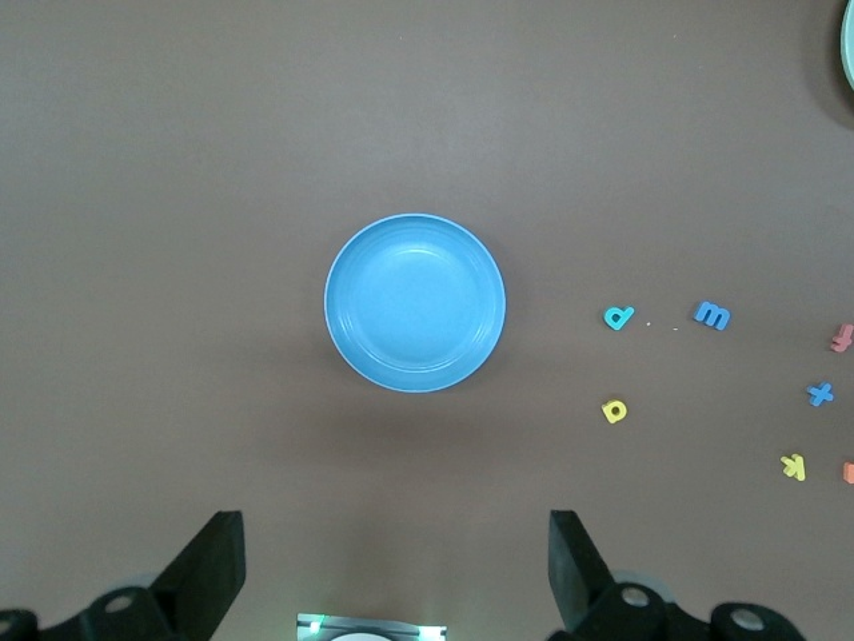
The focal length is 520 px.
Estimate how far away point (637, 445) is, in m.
0.621
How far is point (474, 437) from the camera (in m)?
0.619
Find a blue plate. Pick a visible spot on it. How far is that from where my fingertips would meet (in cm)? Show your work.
Where the fingertips would meet: pixel (398, 521), depth ≈ 16.4 cm
Blue plate: pixel (414, 283), depth ≈ 57.8 cm
Ahead = object depth − fingertip depth = 57.8 − 16.4 = 41.4 cm
Right of the fingertips ≈ -0.8 cm
Down from the fingertips ≈ -11.0 cm
Straight-line distance = √(ahead² + right² + down²) = √(41.4² + (-0.8)² + (-11.0)²) = 42.8 cm
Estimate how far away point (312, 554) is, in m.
0.649
